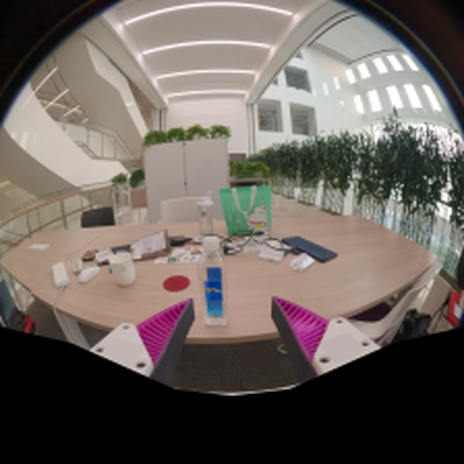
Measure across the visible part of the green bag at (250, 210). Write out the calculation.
Actual size ~ 24.3 cm
Endpoints: (225, 212), (271, 209)
Size in the image = sqrt((271 - 225)**2 + (212 - 209)**2) = 46 px
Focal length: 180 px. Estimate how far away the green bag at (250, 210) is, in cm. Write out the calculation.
Distance = focal length * actual size / size in the image = 180 * 24.3 / 46 = 95.1 cm
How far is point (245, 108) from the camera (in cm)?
641.8
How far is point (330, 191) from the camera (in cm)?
305.8
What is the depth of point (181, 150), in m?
2.85
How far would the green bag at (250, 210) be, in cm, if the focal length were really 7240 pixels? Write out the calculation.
Distance = focal length * actual size / size in the image = 7240 * 24.3 / 46 = 3824.6 cm
